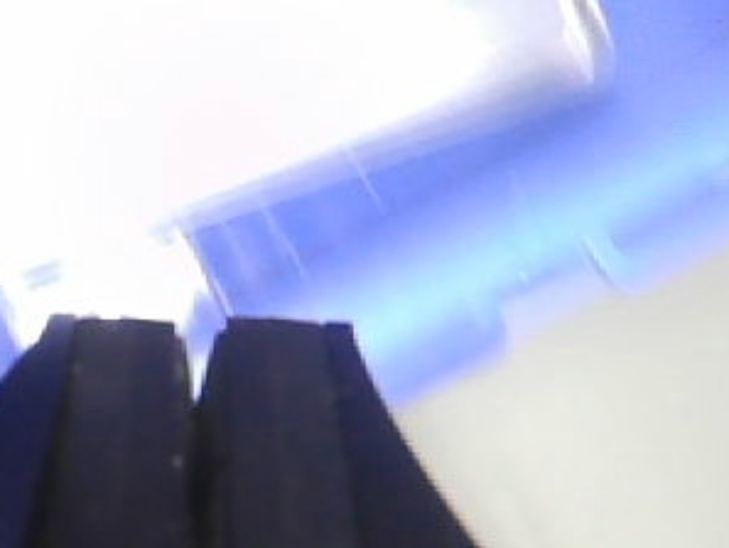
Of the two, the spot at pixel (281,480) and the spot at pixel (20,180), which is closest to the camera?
the spot at pixel (281,480)
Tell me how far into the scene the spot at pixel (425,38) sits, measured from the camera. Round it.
44 cm
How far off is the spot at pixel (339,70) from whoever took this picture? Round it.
43 cm
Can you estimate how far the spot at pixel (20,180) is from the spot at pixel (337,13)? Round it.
13 cm
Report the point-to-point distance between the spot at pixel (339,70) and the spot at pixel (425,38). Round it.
3 cm
